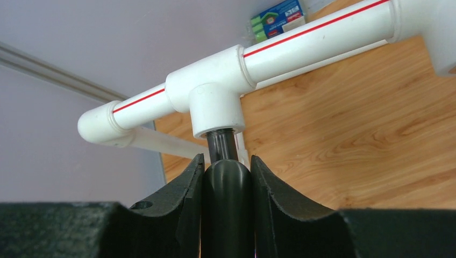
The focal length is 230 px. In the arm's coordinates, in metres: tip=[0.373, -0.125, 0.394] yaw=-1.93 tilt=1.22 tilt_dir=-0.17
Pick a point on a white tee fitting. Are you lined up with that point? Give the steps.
White tee fitting: at (206, 86)
Going straight down, the gripper lands at: (314, 187)
Offset right in the image: about -0.013 m
Offset up in the image: about 0.049 m
Image right, in the arm's axes = (cos(yaw), sin(yaw)) = (cos(-1.93), sin(-1.93)) = (-0.352, -0.936)
Image up, in the arm's axes = (-sin(yaw), cos(yaw)) = (0.936, -0.352)
Move = offset right * image right + offset up * image up = -0.013 * (-0.352, -0.936) + 0.049 * (0.936, -0.352) = (0.050, -0.005) m
Target = tip + move = (0.373, -0.125) + (0.050, -0.005) = (0.423, -0.130) m
Distance to move = sqrt(0.050^2 + (-0.005)^2) = 0.050 m
Lined up (within 0.02 m)? 0.050 >= 0.02, so no
